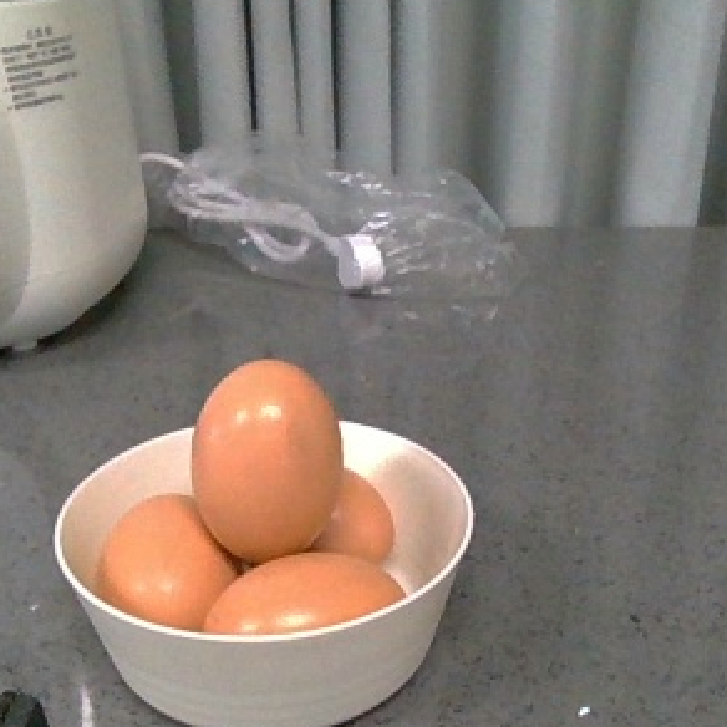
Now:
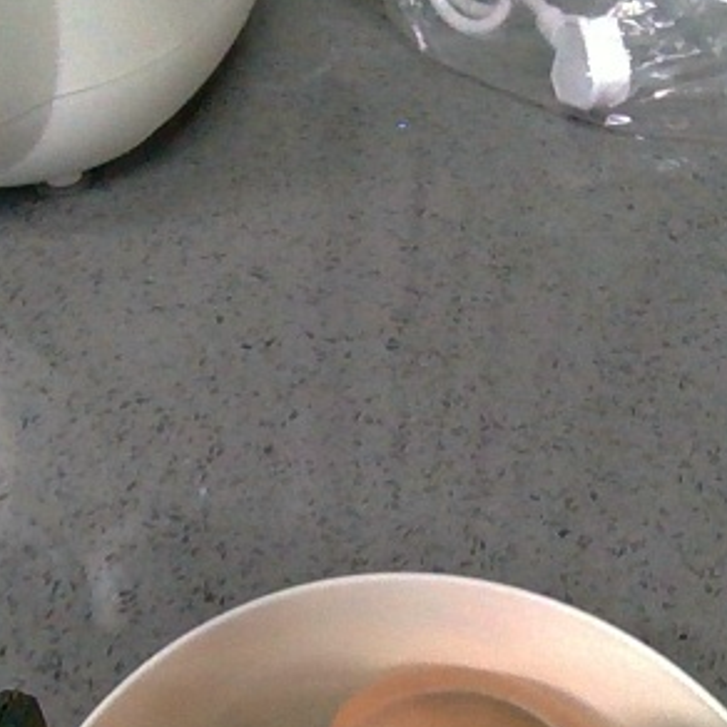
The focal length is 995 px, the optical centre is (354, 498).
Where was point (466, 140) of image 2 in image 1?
[286, 310]
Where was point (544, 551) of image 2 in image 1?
hidden
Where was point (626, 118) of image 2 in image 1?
[385, 289]
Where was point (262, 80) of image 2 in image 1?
[150, 293]
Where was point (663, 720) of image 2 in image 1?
[379, 457]
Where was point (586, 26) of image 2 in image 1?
[351, 239]
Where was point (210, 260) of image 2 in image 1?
[127, 375]
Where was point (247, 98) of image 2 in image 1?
[141, 302]
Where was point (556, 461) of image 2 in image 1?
hidden
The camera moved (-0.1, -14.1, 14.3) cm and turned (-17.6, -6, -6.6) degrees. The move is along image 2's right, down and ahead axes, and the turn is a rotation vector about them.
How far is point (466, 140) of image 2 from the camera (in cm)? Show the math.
Match in image 1: (286, 310)
Lens distortion: small
Corrected for the turn = (286, 310) rotated by (17.6, 6, 6.6) degrees = (433, -38)
Shift in y = -38 − 140 = -178 px
Pixels from centre = -38 − 498 = -536 px
Depth = (focal length × move down − pixels from centre × move ahead) ÷ shift = (995 × (-14.1) − (-536) × 14.3) ÷ (-178) = (-14029.5 − (-7664.8)) ÷ (-178) = -6364.7 ÷ (-178) = 35.8 cm
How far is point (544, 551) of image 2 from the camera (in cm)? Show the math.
Match in image 1: hidden, so can't triangulate
Depth ≈ 23.3 cm
